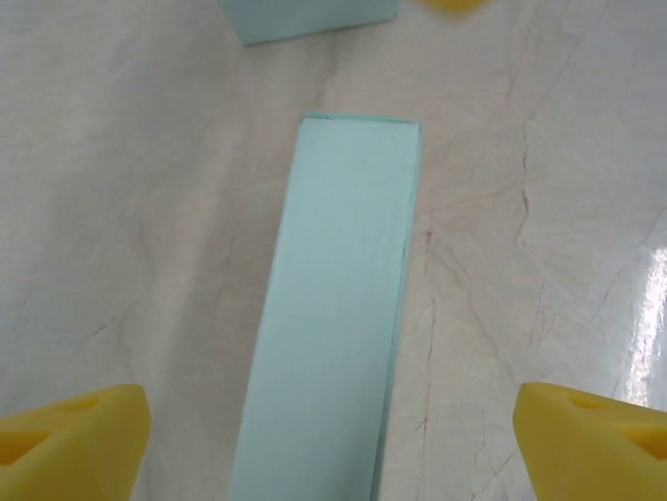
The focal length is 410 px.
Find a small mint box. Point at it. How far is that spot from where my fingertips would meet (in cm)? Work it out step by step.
Where the fingertips would meet: at (331, 406), depth ~ 9.3 cm
Small mint box: at (257, 21), depth ~ 24.9 cm
Ahead = object depth - fingertip depth = 24.9 - 9.3 = 15.6 cm
Right of the fingertips ~ -4.3 cm
Down from the fingertips ~ -17.6 cm
Total distance = sqrt(ahead**2 + right**2 + down**2) = sqrt(15.6**2 + (-4.3)**2 + (-17.6)**2) = 23.9 cm
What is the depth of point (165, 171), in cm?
26.0
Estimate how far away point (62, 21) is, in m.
0.303
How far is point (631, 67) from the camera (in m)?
0.225
